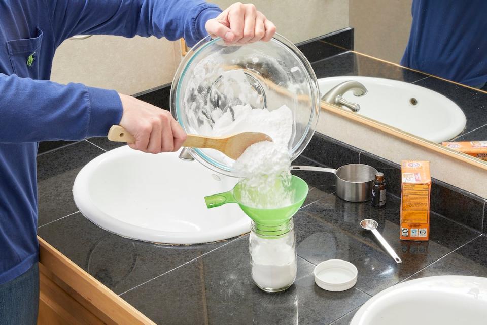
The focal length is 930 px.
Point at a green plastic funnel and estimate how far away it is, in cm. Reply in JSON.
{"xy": [264, 214], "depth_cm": 154.3}
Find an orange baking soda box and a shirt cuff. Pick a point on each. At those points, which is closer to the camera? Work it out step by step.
Orange baking soda box: pixel (415, 200), depth ≈ 172.1 cm
Shirt cuff: pixel (103, 111), depth ≈ 139.0 cm
Comparison: 139.0 < 172.1
Closer: shirt cuff
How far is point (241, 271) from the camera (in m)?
1.702
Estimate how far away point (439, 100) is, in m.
1.842
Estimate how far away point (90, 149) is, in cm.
223.5
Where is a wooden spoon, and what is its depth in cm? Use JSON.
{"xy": [198, 140], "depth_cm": 146.3}
